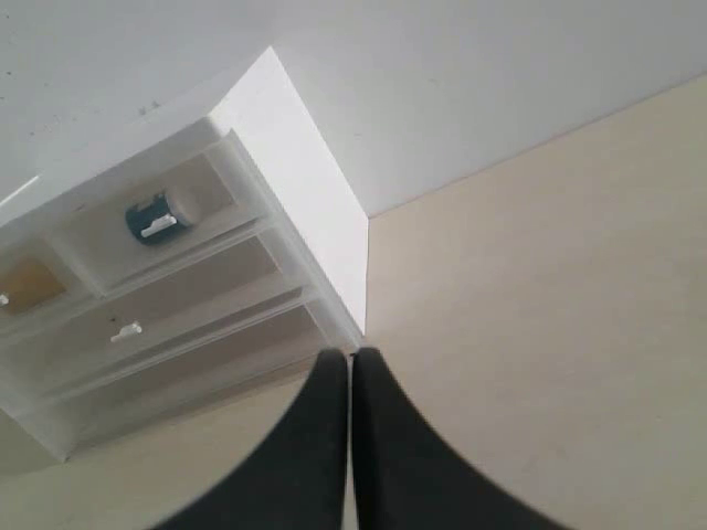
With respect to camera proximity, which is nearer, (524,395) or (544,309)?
(524,395)

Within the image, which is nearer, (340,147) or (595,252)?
(595,252)

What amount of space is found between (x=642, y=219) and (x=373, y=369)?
1.373 ft

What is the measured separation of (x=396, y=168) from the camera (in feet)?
2.12

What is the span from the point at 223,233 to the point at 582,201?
327 millimetres

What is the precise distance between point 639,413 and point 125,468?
43.9cm

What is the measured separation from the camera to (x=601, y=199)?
1.636ft

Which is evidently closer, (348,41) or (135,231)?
(135,231)

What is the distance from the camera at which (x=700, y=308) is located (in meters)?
0.35

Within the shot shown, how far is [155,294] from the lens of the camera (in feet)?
1.55

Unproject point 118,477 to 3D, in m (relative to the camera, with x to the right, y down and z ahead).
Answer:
(-0.214, 0.215, 0.505)

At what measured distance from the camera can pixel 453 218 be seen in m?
0.60

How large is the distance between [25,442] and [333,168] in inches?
18.74

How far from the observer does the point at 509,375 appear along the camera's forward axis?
379 millimetres

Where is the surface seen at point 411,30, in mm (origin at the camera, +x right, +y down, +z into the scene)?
(61, -219, 562)

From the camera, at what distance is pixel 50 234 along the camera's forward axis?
440mm

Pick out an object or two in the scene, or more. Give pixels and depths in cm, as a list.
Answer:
- bottle (152, 218): 43.3 cm

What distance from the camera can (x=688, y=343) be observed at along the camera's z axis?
33.3 centimetres
